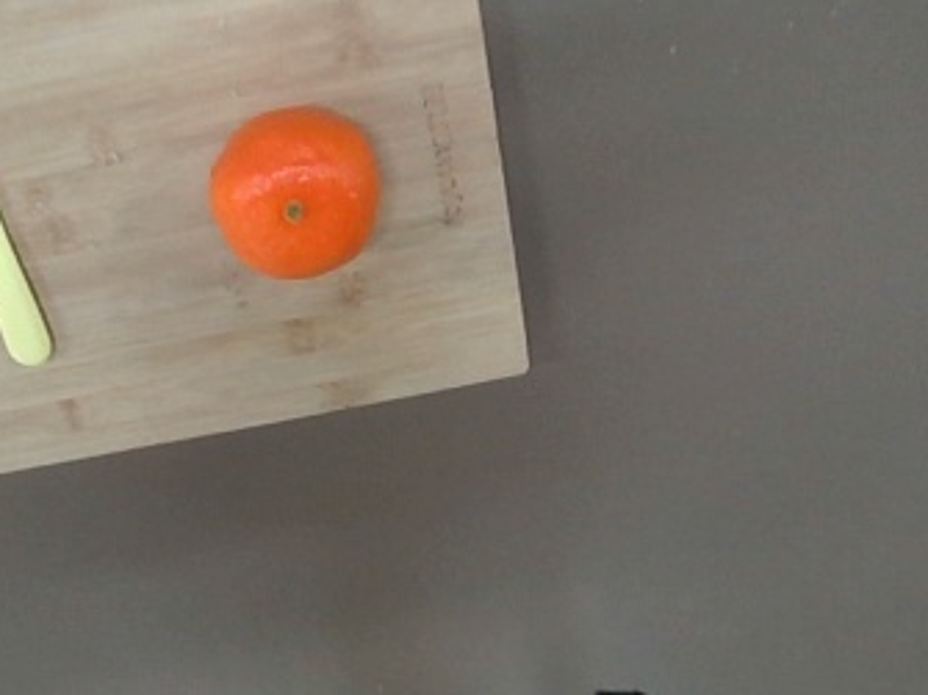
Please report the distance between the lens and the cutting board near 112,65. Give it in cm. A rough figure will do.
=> I'd say 48 cm.
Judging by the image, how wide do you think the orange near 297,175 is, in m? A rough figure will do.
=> Close to 0.07 m.
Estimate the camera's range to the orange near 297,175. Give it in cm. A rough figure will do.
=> Estimated at 44 cm.
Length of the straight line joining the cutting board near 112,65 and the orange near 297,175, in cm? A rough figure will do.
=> About 11 cm apart.
